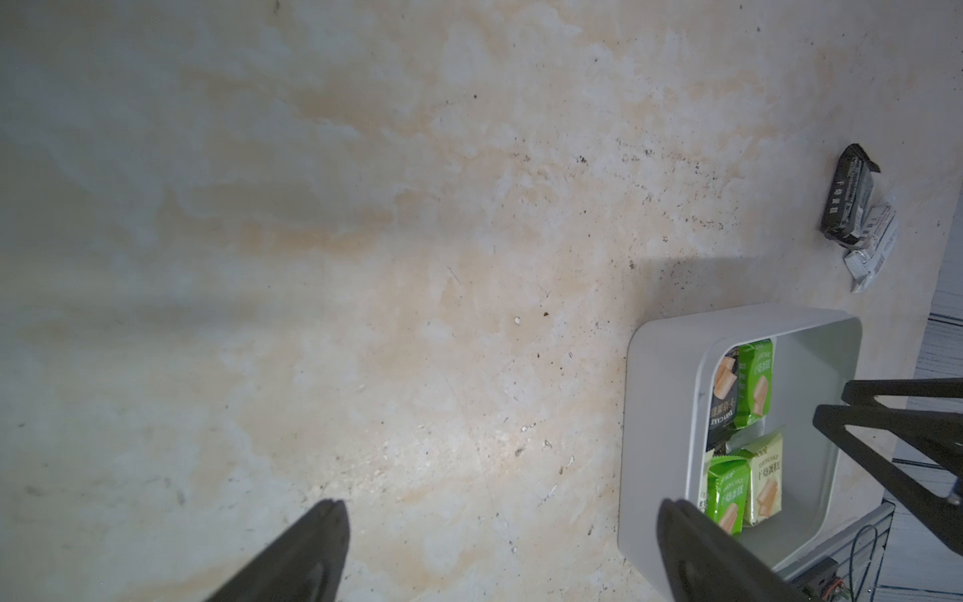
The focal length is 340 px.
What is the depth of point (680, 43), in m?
0.21
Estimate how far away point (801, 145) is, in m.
0.28
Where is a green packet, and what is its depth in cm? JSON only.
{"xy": [747, 408], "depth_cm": 26.7}
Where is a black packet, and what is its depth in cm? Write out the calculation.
Location: (844, 214)
Edge pixels: (830, 189), (868, 200)
Span in the image = √((868 − 830)² + (200 − 189)²) = 40 px
Real span ≈ 3.8 cm
Depth = focal length × real span ÷ span in the image = 340 × 3.8 ÷ 40 = 32.3 cm
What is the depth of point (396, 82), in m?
0.15
